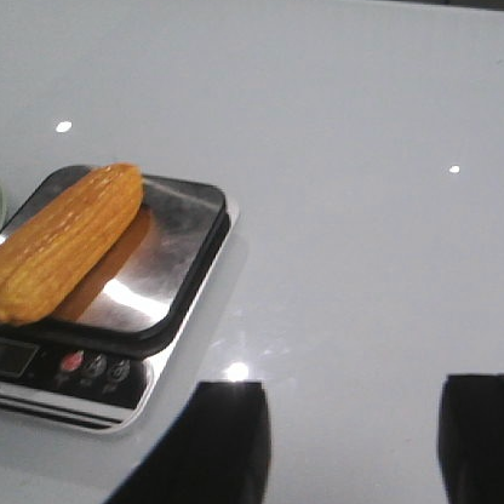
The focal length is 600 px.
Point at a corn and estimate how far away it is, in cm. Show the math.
Position in the image: (27, 275)
Edge pixels: (37, 213), (88, 272)
Apparent size = sqrt((88 - 37)^2 + (272 - 213)^2) = 78 px
Physical size: about 4.5 cm
Distance from the camera = focal length * physical size / apparent size = 600 * 4.5 / 78 = 34.6 cm
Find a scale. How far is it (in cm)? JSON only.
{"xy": [81, 368], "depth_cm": 34.5}
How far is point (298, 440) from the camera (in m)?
0.343
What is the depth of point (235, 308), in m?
0.408
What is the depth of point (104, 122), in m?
0.558
